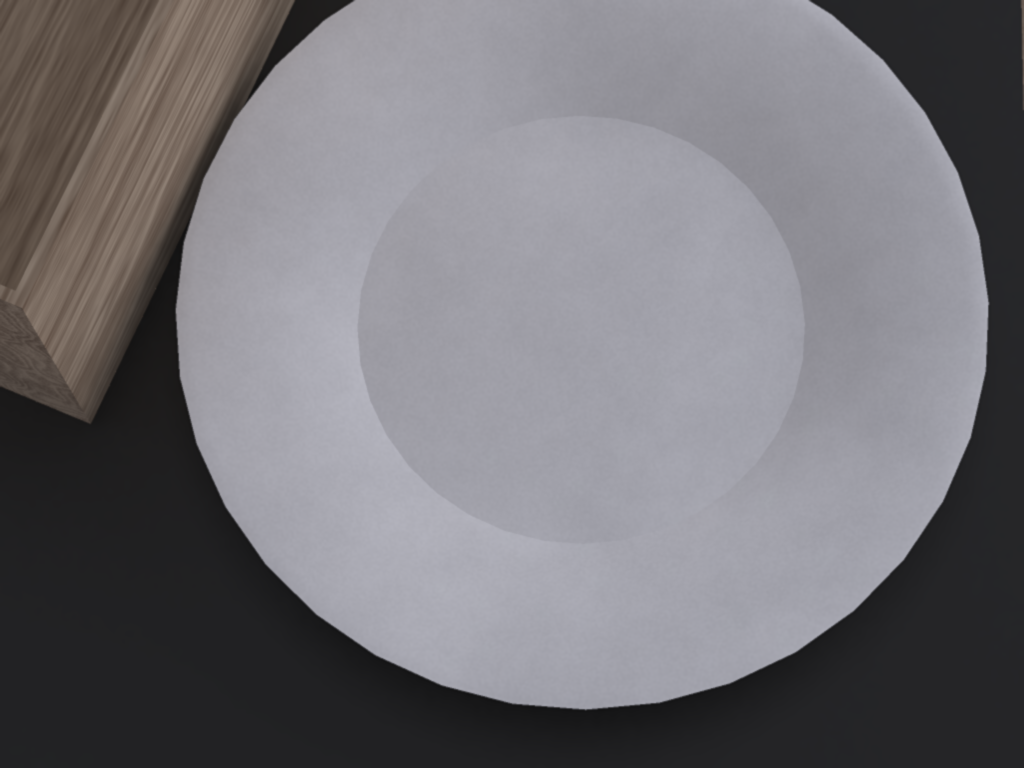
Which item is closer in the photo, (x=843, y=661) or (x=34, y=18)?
(x=843, y=661)

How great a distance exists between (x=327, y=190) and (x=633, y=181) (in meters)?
0.063

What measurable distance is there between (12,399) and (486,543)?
0.335ft

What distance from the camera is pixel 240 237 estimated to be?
584mm

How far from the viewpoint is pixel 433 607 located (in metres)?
0.564

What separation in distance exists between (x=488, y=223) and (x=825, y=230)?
6.9cm

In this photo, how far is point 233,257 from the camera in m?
0.583

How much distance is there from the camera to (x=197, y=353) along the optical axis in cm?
57.5

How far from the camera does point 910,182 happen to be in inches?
23.03

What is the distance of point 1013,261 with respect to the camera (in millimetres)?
596

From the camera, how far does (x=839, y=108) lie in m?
0.591

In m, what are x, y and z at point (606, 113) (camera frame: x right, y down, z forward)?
(0.020, -0.056, 0.601)

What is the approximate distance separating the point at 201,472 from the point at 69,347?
47 millimetres

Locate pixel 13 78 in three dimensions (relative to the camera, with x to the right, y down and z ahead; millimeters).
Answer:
(-104, -64, 607)

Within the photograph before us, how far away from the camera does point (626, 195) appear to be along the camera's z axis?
1.957ft

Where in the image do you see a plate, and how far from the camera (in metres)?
(582, 336), 0.588 metres
